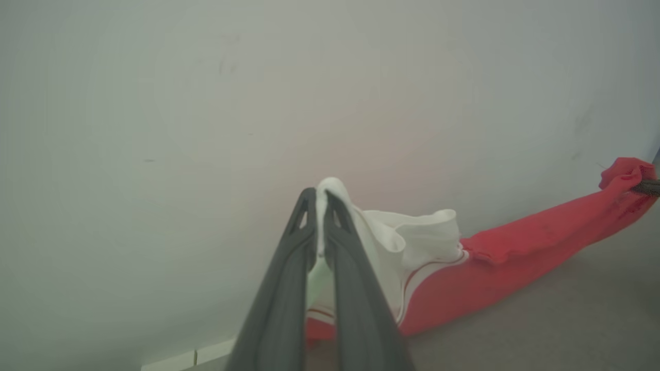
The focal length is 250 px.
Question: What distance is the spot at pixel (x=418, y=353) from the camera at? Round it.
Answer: 23 cm.

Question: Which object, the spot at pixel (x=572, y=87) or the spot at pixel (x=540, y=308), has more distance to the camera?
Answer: The spot at pixel (x=572, y=87).

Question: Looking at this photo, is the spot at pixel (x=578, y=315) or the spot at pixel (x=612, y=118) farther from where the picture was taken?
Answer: The spot at pixel (x=612, y=118).

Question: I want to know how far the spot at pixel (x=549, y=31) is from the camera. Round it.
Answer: 36 cm.

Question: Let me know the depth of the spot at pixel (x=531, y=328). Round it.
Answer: 24 cm.

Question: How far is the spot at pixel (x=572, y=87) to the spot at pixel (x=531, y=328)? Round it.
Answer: 42 cm.

